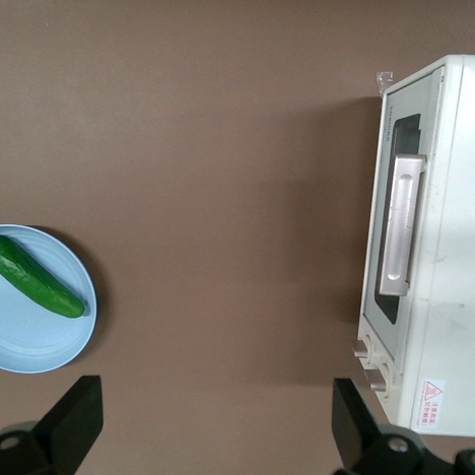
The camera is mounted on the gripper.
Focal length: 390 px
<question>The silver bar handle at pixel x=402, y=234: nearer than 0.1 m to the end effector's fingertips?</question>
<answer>No.</answer>
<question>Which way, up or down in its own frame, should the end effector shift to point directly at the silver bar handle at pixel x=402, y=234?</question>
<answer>Up.</answer>
